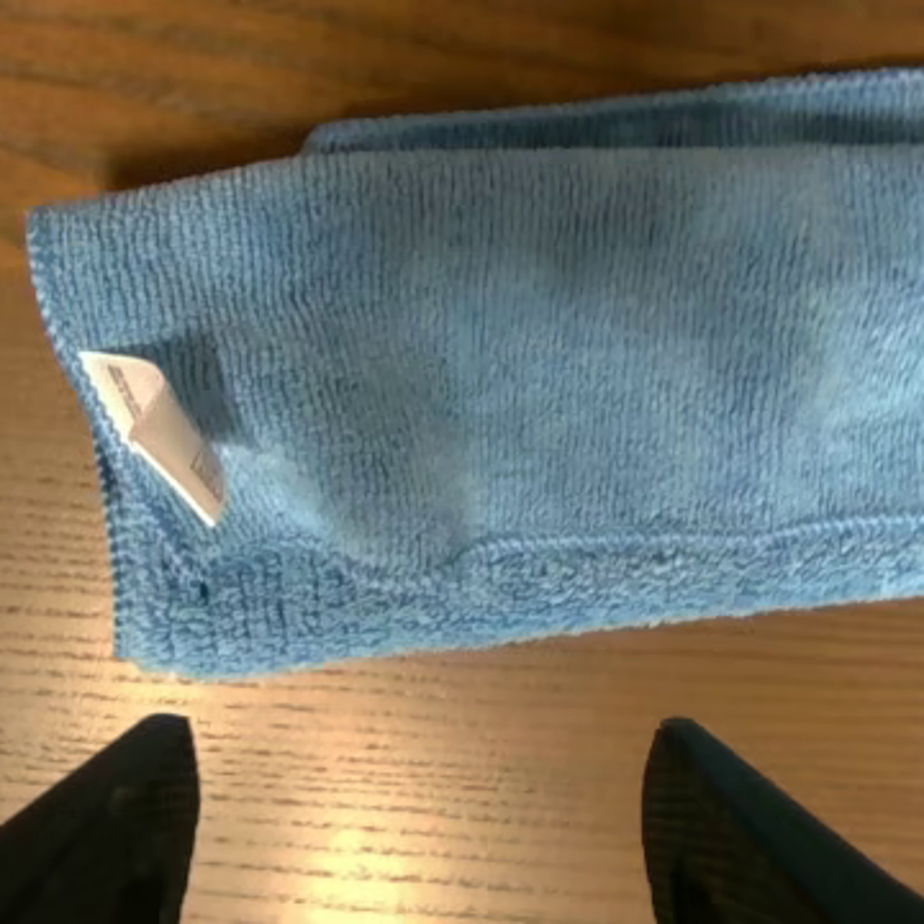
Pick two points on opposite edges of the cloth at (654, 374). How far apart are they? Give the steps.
Actual span ≈ 10.9 cm
Edges: (622, 102), (683, 617)
Apparent span = √((683 − 622)² + (617 − 102)²) = 519 px
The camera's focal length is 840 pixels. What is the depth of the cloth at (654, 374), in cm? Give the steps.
Depth = focal length × actual span / apparent span = 840 × 10.9 / 519 = 17.6 cm
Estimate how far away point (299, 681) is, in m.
0.193
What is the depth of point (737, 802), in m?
0.072
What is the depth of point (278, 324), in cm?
15.8
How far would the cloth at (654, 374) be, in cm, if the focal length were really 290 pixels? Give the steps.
Depth = focal length × actual span / apparent span = 290 × 10.9 / 519 = 6.1 cm
